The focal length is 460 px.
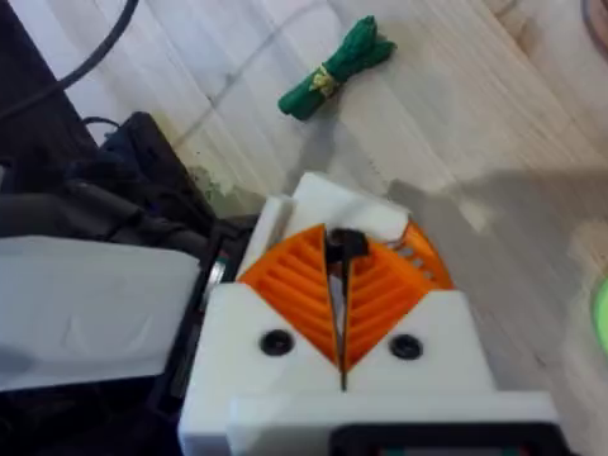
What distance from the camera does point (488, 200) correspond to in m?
0.345

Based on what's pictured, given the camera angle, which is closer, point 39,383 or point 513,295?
point 39,383

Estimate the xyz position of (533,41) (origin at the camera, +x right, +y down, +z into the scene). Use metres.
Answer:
(0.166, -0.136, 0.324)

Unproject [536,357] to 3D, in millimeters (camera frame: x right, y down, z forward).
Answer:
(177, 99, 343)

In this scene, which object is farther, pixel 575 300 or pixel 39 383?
pixel 575 300

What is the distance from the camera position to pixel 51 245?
0.173m

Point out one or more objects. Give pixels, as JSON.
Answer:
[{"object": "small dark screw", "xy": [346, 245]}]

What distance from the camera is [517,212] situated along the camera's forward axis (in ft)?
1.110

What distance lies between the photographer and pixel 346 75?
36.9cm

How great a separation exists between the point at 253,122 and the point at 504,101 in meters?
0.210

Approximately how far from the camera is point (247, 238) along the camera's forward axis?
0.697ft

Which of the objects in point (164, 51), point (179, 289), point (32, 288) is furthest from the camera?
point (164, 51)

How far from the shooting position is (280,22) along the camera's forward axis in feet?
1.304

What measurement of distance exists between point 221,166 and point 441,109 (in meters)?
0.202

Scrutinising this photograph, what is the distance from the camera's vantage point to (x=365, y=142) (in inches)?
14.88

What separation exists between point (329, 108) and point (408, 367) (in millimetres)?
293

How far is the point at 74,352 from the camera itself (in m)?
0.185

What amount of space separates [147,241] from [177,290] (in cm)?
5.0
